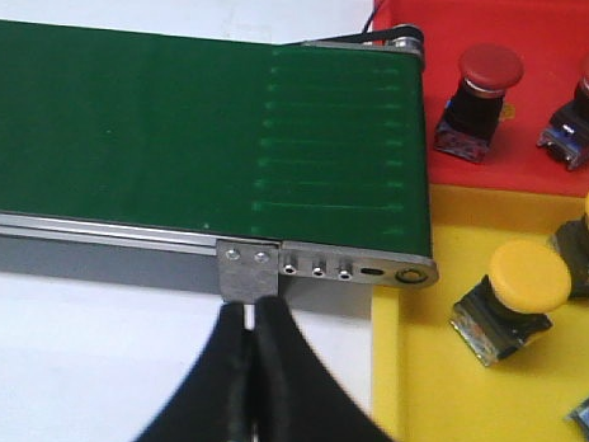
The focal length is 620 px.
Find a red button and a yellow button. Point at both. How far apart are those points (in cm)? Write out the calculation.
Red button: at (493, 66), depth ~ 37.7 cm
Yellow button: at (528, 276), depth ~ 29.5 cm
Difference in the image plane ~ 11.5 cm
Depth difference = 37.7 - 29.5 = 8.2 cm
Total distance = sqrt(difference in the image plane**2 + depth difference**2) = sqrt(11.5**2 + 8.2**2) = 14.1 cm
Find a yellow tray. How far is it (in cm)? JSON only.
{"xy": [489, 428], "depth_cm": 32.5}
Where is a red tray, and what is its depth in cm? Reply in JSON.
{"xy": [554, 5], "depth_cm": 52.4}
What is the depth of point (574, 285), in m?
0.35
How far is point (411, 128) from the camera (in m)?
0.36
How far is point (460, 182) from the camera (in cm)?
38.4
